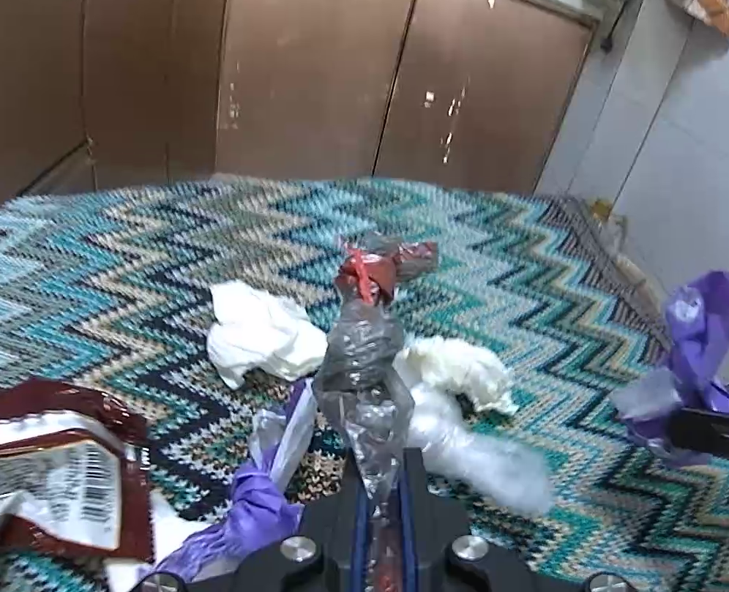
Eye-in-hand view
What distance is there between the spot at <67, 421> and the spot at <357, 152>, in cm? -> I'd say 112.3 centimeters.
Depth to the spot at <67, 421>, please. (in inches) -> 5.8 inches from the camera.
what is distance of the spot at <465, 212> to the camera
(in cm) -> 41.0 centimeters.
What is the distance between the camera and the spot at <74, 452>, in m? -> About 0.140 meters from the camera.
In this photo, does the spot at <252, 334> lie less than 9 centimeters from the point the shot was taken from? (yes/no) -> no
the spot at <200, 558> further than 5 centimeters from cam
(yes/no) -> yes
